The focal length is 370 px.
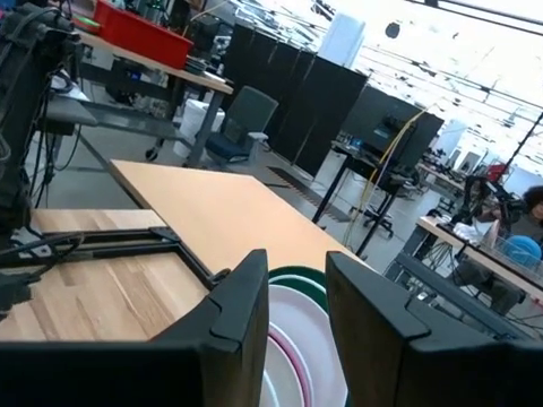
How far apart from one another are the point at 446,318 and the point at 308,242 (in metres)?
1.278

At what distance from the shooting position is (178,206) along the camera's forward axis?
3.681 ft

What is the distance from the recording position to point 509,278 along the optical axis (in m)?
2.150

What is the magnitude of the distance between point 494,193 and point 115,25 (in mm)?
2792

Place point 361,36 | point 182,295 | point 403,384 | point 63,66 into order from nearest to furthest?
point 403,384 < point 63,66 < point 182,295 < point 361,36

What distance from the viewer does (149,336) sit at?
0.615 m

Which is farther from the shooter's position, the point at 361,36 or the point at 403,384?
the point at 361,36

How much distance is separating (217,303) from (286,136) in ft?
18.357

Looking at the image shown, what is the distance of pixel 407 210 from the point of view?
469.4cm

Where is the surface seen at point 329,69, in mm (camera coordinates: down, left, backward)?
(-1912, -828, -5229)

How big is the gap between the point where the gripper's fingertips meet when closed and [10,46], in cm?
49.5

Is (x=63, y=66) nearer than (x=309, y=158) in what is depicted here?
Yes

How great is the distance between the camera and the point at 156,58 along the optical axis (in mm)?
2418

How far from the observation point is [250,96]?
353.6 centimetres

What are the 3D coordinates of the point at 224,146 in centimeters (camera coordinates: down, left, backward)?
(-53.4, 44.2, -342.3)

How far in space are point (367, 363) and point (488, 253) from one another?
2565mm

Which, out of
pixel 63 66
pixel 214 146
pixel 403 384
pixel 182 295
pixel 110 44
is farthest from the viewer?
pixel 214 146

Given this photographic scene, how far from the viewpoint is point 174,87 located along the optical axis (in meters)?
3.247

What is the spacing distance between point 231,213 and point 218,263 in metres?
0.355

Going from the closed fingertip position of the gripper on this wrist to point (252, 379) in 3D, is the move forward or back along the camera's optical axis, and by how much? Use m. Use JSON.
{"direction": "back", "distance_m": 0.036}

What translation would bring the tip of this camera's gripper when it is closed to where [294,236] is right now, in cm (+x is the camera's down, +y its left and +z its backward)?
(10.2, -7.5, -121.9)

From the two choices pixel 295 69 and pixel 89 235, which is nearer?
pixel 89 235

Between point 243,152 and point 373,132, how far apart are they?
4.066ft

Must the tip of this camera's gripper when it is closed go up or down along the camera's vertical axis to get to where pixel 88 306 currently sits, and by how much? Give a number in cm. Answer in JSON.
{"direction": "down", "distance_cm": 15.7}

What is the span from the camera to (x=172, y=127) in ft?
11.453

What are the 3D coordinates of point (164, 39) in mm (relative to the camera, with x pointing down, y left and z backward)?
(-1077, 701, -2372)

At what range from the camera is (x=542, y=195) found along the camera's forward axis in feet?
9.927
